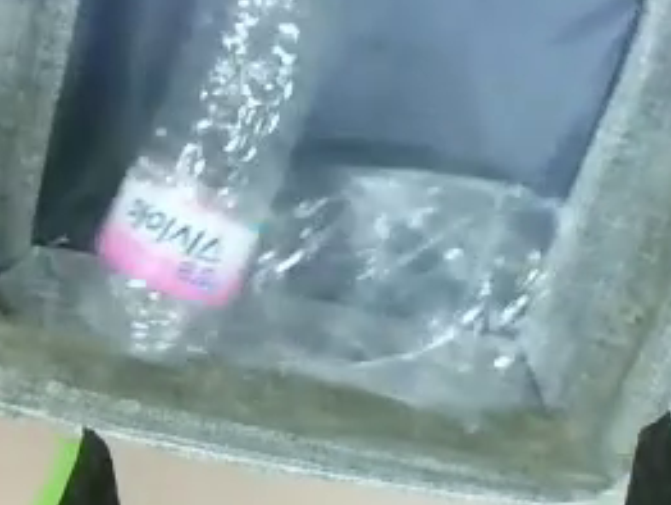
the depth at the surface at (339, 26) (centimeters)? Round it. 34 cm
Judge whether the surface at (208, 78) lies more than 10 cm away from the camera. Yes
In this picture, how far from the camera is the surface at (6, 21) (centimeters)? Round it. 32 cm
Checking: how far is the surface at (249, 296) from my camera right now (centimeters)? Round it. 37 cm
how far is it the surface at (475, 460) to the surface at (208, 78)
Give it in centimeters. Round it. 17 cm
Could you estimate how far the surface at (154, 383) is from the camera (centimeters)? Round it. 35 cm
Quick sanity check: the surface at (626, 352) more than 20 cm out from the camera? Yes
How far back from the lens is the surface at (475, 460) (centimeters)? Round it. 35 cm
